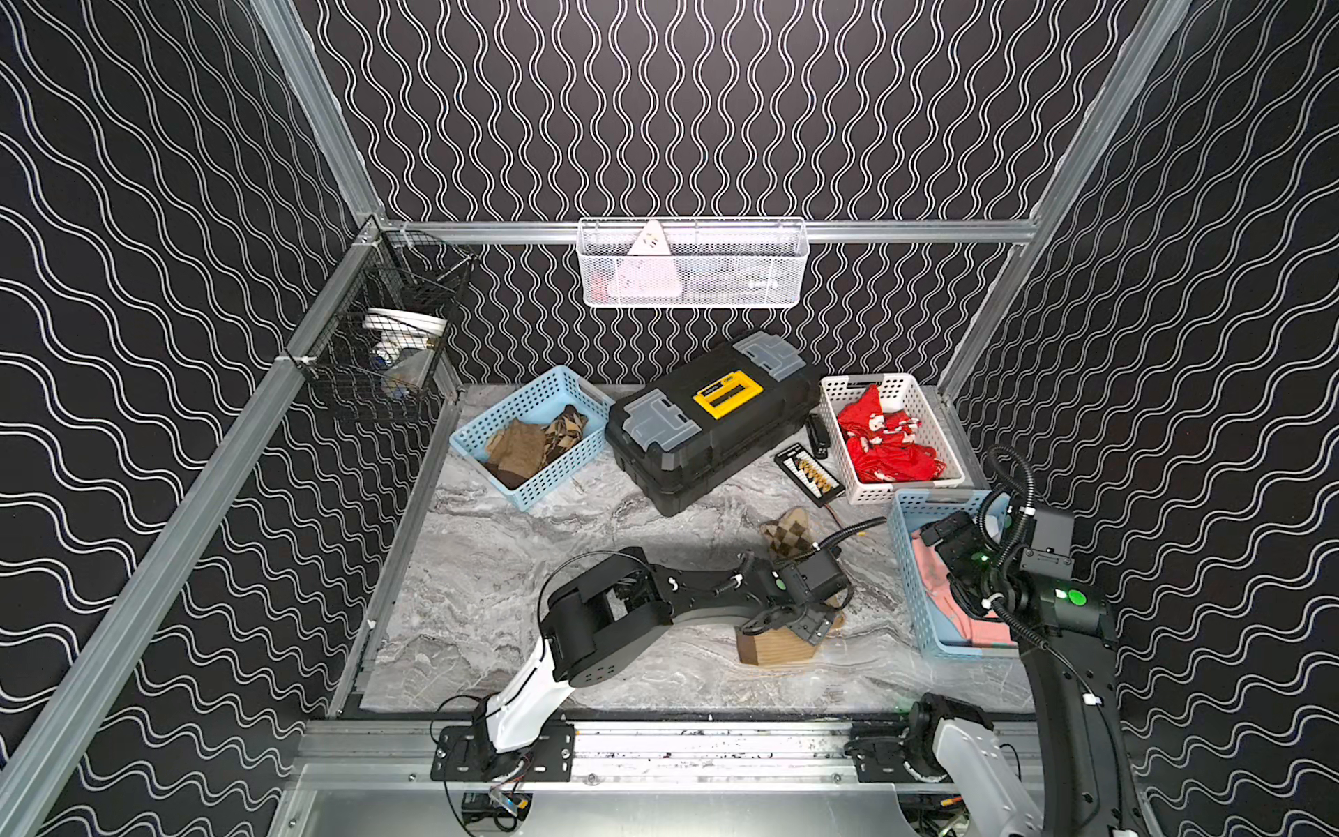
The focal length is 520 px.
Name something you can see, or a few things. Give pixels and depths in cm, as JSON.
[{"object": "red santa sock", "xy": [865, 431], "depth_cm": 103.4}, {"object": "tan argyle sock", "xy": [567, 430], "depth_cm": 106.4}, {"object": "red white striped sock", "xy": [886, 461], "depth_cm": 100.1}, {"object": "brown sock", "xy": [514, 452], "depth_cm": 100.5}, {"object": "black toolbox yellow handle", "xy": [660, 434], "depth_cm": 90.9}, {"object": "black stapler", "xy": [817, 434], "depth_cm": 110.2}]
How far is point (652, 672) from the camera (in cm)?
83.4
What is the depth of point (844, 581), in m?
0.70
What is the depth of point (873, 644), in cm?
86.6
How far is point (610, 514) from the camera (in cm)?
101.5
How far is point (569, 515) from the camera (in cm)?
101.2
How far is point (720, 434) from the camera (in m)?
0.92
